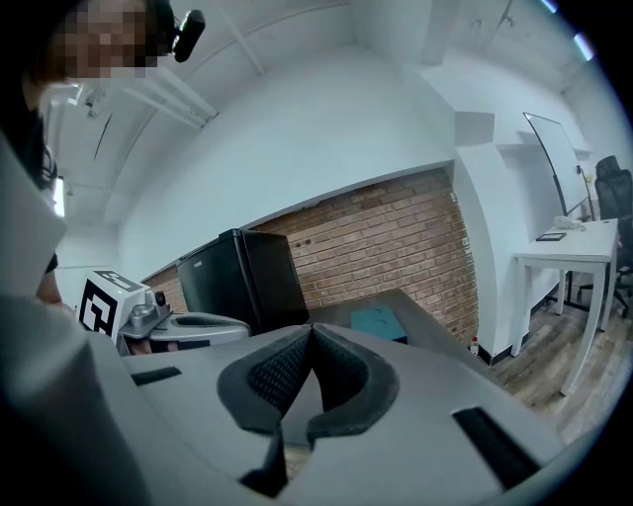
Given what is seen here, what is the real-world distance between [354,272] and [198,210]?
136.4 centimetres

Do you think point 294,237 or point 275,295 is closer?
point 275,295

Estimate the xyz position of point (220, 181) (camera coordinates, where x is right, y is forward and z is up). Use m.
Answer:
(-0.773, 1.022, 0.551)

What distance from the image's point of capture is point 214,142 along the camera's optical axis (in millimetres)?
1067

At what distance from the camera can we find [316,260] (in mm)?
984

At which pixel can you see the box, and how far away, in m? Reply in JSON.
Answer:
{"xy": [377, 321], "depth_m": 0.449}

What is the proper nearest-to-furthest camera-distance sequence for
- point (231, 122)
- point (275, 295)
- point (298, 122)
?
point (275, 295) < point (298, 122) < point (231, 122)

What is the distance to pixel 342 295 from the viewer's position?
940 mm

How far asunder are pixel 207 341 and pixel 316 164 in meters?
0.96

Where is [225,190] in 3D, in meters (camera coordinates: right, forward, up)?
(-0.703, 1.006, 0.459)

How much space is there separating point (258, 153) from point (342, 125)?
24.44 inches

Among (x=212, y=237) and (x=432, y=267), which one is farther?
(x=212, y=237)

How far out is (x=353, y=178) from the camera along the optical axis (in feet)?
2.61

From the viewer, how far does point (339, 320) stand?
68.0 centimetres

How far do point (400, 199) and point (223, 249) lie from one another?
99.8 cm

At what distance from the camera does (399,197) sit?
0.86 m

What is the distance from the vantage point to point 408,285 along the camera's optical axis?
0.85 metres

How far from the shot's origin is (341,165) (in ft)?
2.66
